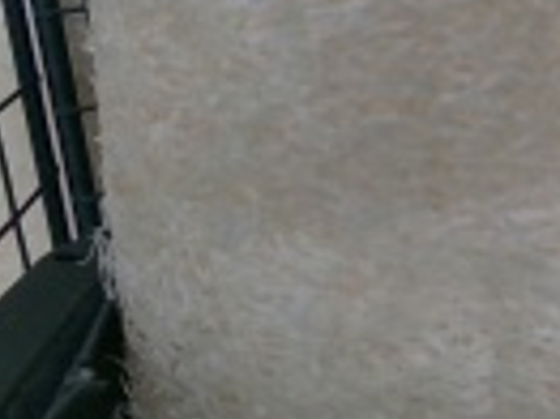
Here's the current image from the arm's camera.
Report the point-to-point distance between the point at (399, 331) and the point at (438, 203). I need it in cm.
The straight-line distance between the point at (399, 331) and the point at (438, 203) is 1.0 centimeters.
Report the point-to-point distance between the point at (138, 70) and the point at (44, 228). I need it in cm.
The straight-line distance between the point at (138, 70) and the point at (44, 228) is 7.8 centimeters.
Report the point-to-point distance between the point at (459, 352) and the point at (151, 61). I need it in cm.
The straight-line distance between the point at (459, 352) and the point at (151, 61) is 3.0 centimeters.
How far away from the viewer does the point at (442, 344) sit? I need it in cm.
The point at (442, 344) is at a depth of 6.5 centimeters.
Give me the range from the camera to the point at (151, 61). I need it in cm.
Relative to the camera, the point at (151, 61) sits at a depth of 6.9 centimeters.
